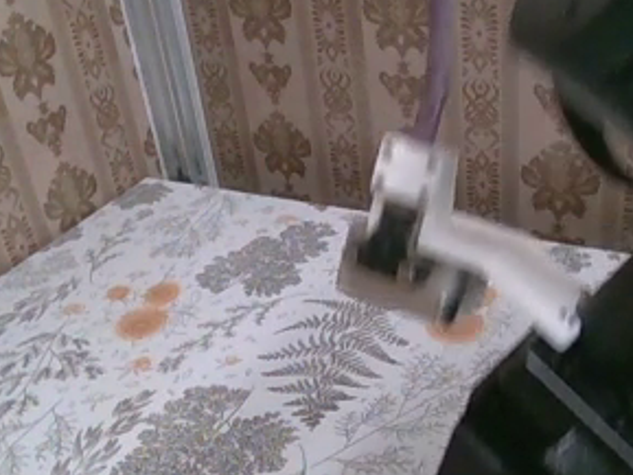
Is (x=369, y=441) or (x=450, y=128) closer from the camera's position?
(x=369, y=441)

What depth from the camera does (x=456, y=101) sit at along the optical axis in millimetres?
744

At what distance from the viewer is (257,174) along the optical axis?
910 millimetres

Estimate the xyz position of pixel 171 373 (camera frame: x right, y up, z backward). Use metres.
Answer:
(-0.101, -0.095, -0.595)

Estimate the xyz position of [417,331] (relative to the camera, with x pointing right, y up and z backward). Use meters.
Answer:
(0.072, -0.067, -0.603)

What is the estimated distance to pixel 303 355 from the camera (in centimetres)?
59.4

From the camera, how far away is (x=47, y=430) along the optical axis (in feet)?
1.831

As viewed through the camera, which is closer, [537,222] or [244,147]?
[537,222]

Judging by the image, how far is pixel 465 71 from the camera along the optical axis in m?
0.725

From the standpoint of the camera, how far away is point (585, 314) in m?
0.237

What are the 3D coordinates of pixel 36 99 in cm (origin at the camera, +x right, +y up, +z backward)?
(-24.5, 12.0, -76.8)

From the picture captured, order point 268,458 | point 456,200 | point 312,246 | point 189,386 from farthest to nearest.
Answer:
point 456,200
point 312,246
point 189,386
point 268,458

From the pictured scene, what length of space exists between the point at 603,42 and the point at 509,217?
0.608 metres

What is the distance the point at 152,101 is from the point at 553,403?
73.7 centimetres

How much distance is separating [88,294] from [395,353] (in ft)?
0.890

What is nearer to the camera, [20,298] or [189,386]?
[189,386]

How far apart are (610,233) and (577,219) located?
0.030 meters

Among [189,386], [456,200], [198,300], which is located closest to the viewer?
[189,386]

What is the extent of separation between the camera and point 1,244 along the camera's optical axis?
0.753m

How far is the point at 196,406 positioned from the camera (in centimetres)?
56.2

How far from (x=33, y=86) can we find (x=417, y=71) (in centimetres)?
33.4

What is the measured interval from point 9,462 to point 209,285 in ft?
0.718

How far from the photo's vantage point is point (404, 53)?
74.8 cm
